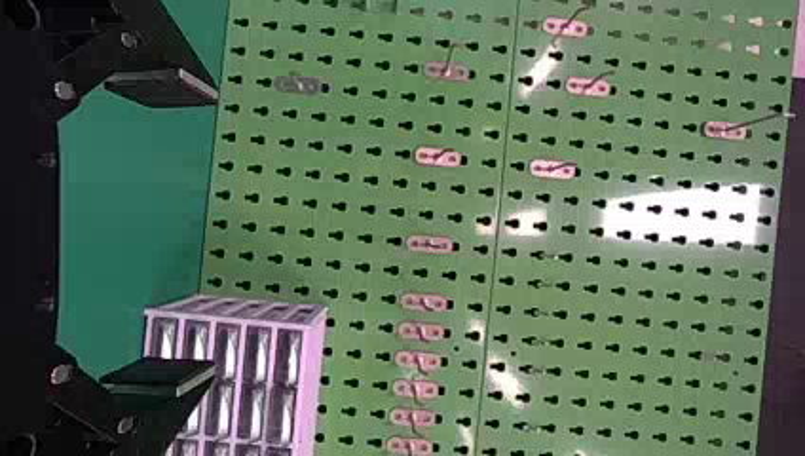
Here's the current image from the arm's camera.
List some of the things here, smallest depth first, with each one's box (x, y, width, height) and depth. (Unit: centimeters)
pink pegboard hook: [414, 146, 49, 21], 69.5 cm
pink pegboard hook: [389, 408, 48, 29], 69.5 cm
pink pegboard hook: [395, 350, 47, 24], 69.6 cm
pink pegboard hook: [425, 44, 46, 38], 69.7 cm
pink pegboard hook: [393, 378, 47, 25], 69.7 cm
pink pegboard hook: [401, 293, 49, 19], 69.8 cm
pink pegboard hook: [397, 321, 49, 21], 69.8 cm
green metal pegboard: [203, 0, 593, 456], 69.9 cm
pink pegboard hook: [543, 17, 49, 21], 70.1 cm
pink pegboard hook: [406, 236, 50, 19], 70.2 cm
pink pegboard hook: [530, 160, 47, 20], 70.2 cm
pink pegboard hook: [566, 72, 47, 27], 70.3 cm
pink pegboard hook: [704, 112, 92, 29], 70.3 cm

